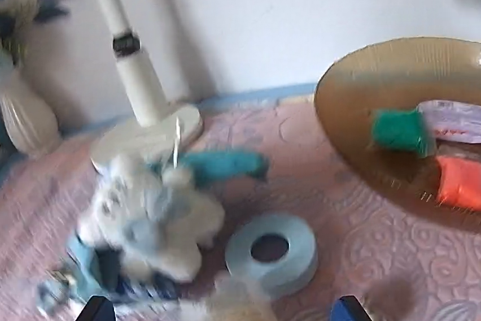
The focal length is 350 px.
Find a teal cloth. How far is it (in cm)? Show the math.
Pixel: (227, 161)
Edges: (190, 171), (268, 159)
Apparent span = sqrt((268 - 190)^2 + (171 - 159)^2) = 79 px
True span ≈ 5.5 cm
Depth = focal length * true span / apparent span = 350 * 5.5 / 79 = 24.4 cm
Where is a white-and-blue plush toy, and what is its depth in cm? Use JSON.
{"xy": [154, 209], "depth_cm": 22.6}
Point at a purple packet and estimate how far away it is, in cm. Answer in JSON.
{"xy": [459, 118], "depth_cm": 27.9}
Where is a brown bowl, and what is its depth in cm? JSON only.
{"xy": [350, 76], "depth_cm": 31.9}
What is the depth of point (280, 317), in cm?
23.2
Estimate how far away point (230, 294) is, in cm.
20.7
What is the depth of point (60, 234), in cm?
37.1
